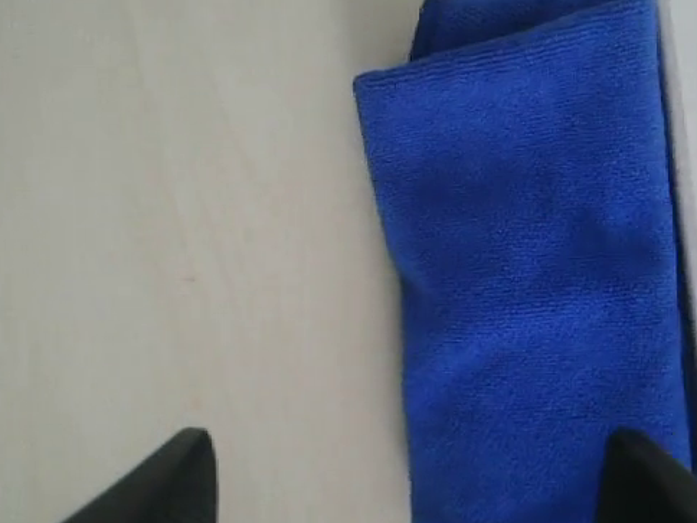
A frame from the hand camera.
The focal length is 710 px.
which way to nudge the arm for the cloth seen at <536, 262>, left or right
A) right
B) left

A) right

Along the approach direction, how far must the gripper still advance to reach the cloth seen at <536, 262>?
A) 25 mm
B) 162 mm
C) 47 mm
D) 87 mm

D) 87 mm

